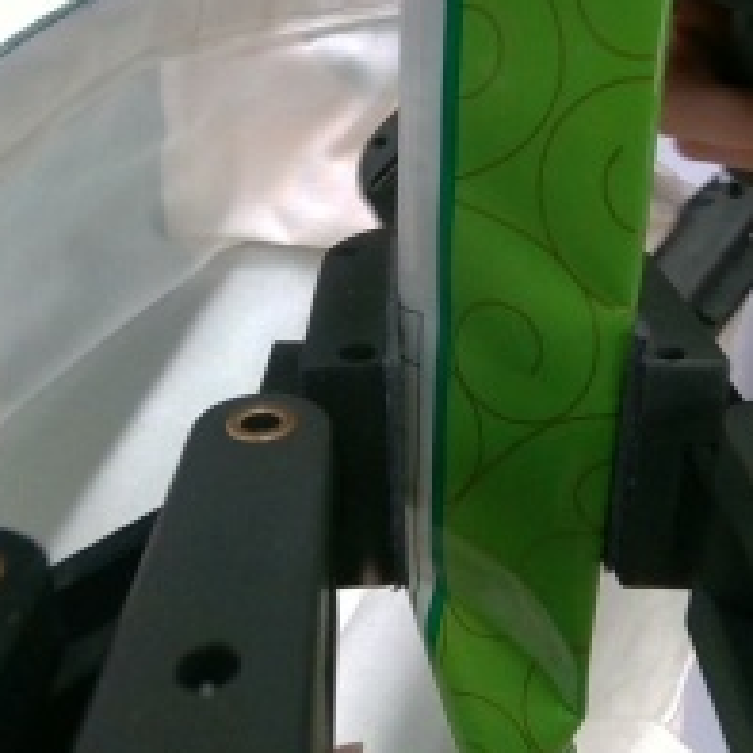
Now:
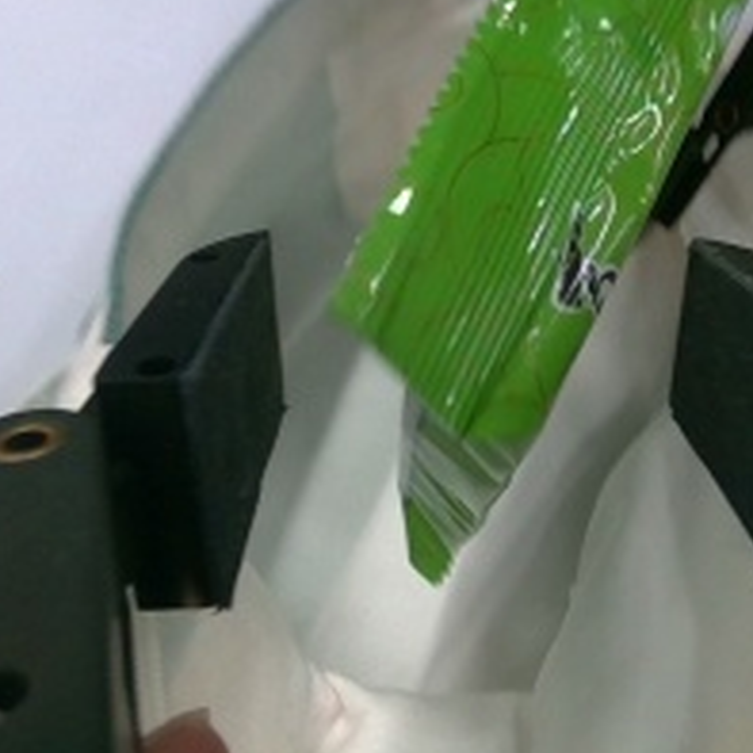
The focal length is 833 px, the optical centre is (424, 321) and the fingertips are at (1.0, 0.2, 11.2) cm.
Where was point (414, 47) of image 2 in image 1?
[254, 71]
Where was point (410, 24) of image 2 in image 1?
[250, 47]
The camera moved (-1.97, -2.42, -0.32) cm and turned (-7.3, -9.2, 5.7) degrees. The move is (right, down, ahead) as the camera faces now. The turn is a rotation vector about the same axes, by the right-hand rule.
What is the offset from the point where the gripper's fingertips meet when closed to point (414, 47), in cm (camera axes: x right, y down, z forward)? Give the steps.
In image 1: (254, 71)
Lens distortion: small
Without the rotation = (254, 71) rotated by (7.3, 9.2, -5.7) degrees = (356, -31)
Disparity in y = -31 - 47 = -78 px
Pixels from centre = -31 - 321 = -352 px
Depth = (focal length * move down - pixels from centre * move ahead) / disparity = (833 * (-2.42) - (-352) * (-0.32)) / (-78) = (-2015.86 - 112.64) / (-78) = -2128.5 / (-78) = 27.3 cm
Right of the camera = (x - centre x) * depth / focal length = (414 - 424) * 27.3 / 833 = -0.3 cm
Down from the camera = (y - centre y) * depth / focal length = (47 - 321) * 27.3 / 833 = -9.0 cm
Offset = (right, down, depth) - fingertips = (-0.3, -9.0, 27.3) - (1.0, 0.2, 11.2) = (-1.3, -9.2, 16.1) cm
Between the fingers? no
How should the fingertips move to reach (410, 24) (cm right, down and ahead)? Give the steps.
In image 1: (250, 47)
Lens distortion: small
Without the rotation = (250, 47) rotated by (7.3, 9.2, -5.7) degrees = (349, -55)
Disparity in y = -55 - 24 = -79 px
Pixels from centre = -55 - 321 = -376 px
Depth = (focal length * move down - pixels from centre * move ahead) / disparity = (833 * (-2.42) - (-376) * (-0.32)) / (-79) = (-2015.86 - 120.32) / (-79) = -2136.18 / (-79) = 27.0 cm
Right of the camera = (x - centre x) * depth / focal length = (410 - 424) * 27.0 / 833 = -0.5 cm
Down from the camera = (y - centre y) * depth / focal length = (24 - 321) * 27.0 / 833 = -9.6 cm
Offset = (right, down, depth) - fingertips = (-0.5, -9.6, 27.0) - (1.0, 0.2, 11.2) = (-1.5, -9.8, 15.8) cm
Between the fingers? no
